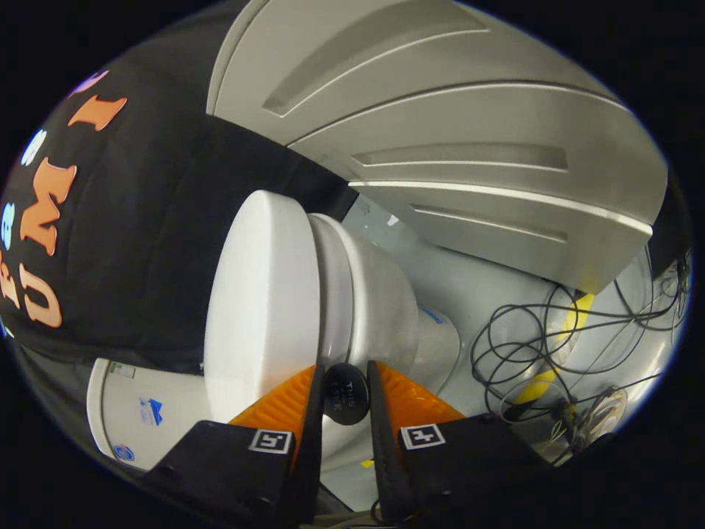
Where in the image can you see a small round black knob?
(346, 393)

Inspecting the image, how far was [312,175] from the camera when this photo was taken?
859mm

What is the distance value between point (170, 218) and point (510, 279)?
962 millimetres

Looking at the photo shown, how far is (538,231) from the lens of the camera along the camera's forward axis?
18.4cm

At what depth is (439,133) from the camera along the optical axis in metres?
0.14

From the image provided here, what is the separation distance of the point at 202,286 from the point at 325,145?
82.8 cm

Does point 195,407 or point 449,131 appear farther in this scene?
point 195,407

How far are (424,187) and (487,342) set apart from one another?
352mm

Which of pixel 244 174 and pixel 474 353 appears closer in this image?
pixel 474 353

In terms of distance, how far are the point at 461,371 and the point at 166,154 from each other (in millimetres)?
1043

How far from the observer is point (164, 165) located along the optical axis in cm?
52.5

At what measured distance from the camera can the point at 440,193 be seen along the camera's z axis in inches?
9.47

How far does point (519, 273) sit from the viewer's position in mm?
388

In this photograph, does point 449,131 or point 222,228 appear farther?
point 222,228

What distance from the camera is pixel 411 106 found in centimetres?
12.0

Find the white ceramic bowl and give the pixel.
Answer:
[378, 302]

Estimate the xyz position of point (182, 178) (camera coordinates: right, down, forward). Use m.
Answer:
(-0.543, -0.331, 0.588)

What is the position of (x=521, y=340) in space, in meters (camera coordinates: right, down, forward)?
(0.307, 0.151, 0.333)

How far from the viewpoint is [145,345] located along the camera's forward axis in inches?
27.57
